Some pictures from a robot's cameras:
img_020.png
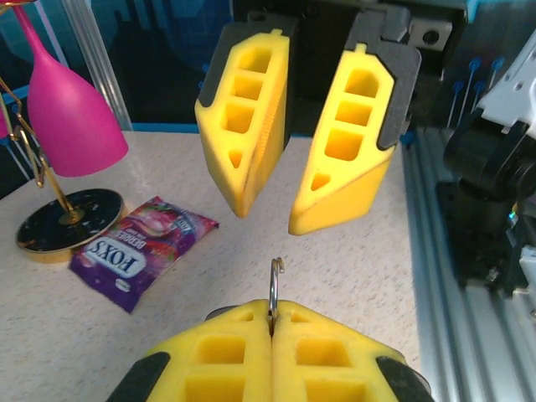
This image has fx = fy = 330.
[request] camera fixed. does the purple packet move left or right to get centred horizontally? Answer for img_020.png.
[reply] right
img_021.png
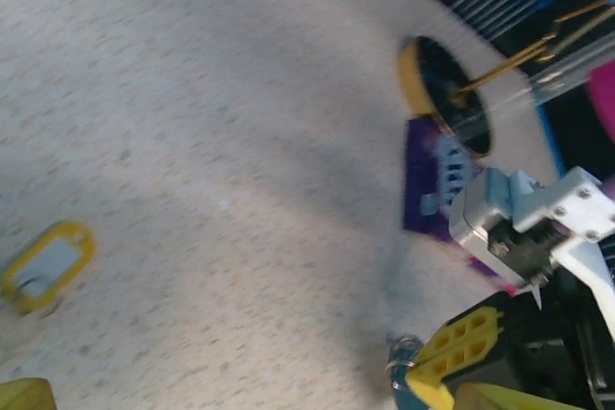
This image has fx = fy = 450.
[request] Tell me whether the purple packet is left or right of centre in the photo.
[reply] right
